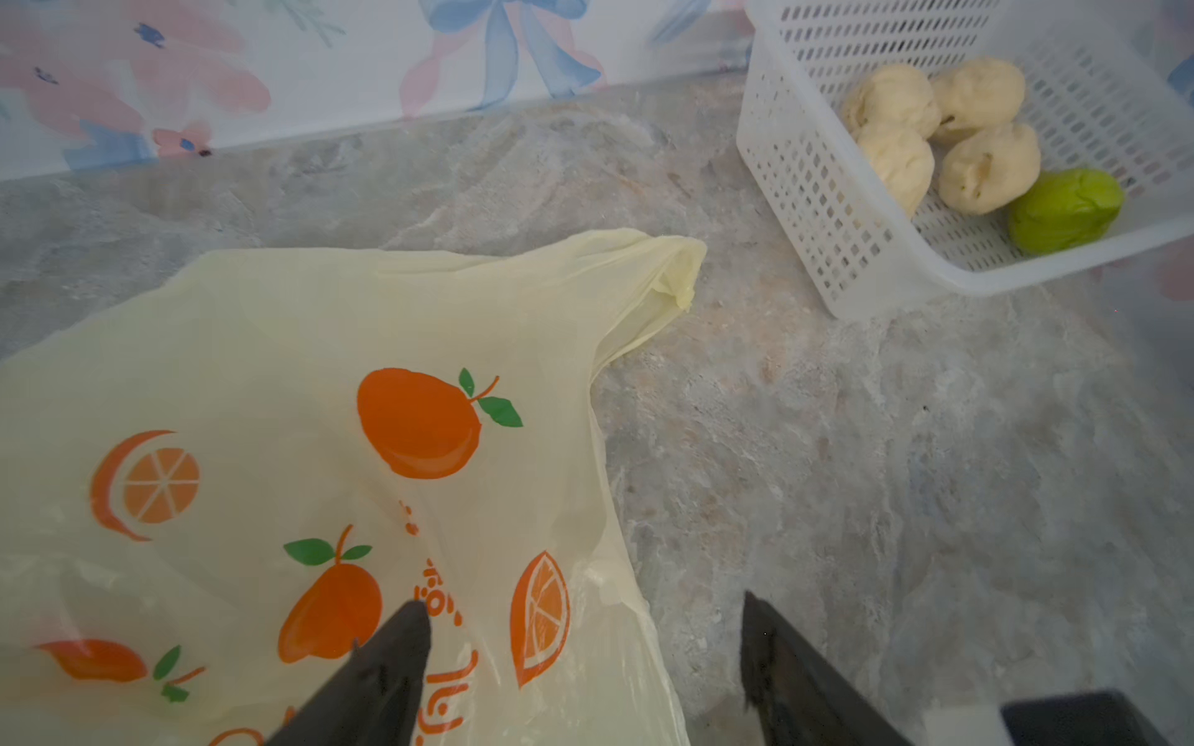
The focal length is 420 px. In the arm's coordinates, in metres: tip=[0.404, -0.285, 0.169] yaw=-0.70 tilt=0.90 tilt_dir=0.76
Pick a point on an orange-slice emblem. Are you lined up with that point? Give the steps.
Orange-slice emblem: at (541, 612)
Spot straight below the gripper: (552, 596)
Error right in the picture ≈ -0.005 m
Error up in the picture ≈ -0.006 m
Picture right, in the arm's axes = (cos(yaw), sin(yaw)) = (cos(-0.70), sin(-0.70)) = (0.765, -0.644)
Picture up, in the arm's axes = (-sin(yaw), cos(yaw)) = (0.644, 0.765)
Move = error right × picture right + error up × picture up = -0.005 × (0.765, -0.644) + (-0.006) × (0.644, 0.765) = (-0.008, -0.001) m
Target = tip + move = (0.404, -0.285) + (-0.008, -0.001) = (0.396, -0.286) m
Length of the move = √((-0.008)² + (-0.001)²) = 0.008 m
Lined up (within 0.02 m)? 0.008 < 0.02, so yes
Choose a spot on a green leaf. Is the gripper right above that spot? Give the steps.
Green leaf: at (313, 552)
Spot straight below the gripper: (552, 596)
Error right in the picture ≈ -0.120 m
Error up in the picture ≈ 0.019 m
Picture right, in the arm's axes = (cos(yaw), sin(yaw)) = (cos(-0.70), sin(-0.70)) = (0.765, -0.644)
Picture up, in the arm's axes = (-sin(yaw), cos(yaw)) = (0.644, 0.765)
Move = error right × picture right + error up × picture up = -0.120 × (0.765, -0.644) + 0.019 × (0.644, 0.765) = (-0.080, 0.092) m
Target = tip + move = (0.404, -0.285) + (-0.080, 0.092) = (0.324, -0.193) m
Length of the move = √((-0.080)² + 0.092²) = 0.122 m
Lined up (within 0.02 m)? 0.122 ≥ 0.02, so no
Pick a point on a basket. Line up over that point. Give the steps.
Basket: at (793, 135)
Spot straight below the gripper: (552, 596)
Error right in the picture ≈ 0.162 m
Error up in the picture ≈ 0.283 m
Picture right, in the arm's axes = (cos(yaw), sin(yaw)) = (cos(-0.70), sin(-0.70)) = (0.765, -0.644)
Picture up, in the arm's axes = (-sin(yaw), cos(yaw)) = (0.644, 0.765)
Move = error right × picture right + error up × picture up = 0.162 × (0.765, -0.644) + 0.283 × (0.644, 0.765) = (0.306, 0.112) m
Target = tip + move = (0.404, -0.285) + (0.306, 0.112) = (0.710, -0.173) m
Length of the move = √(0.306² + 0.112²) = 0.326 m
Lined up before the move (within 0.02 m)? 0.326 ≥ 0.02, so no
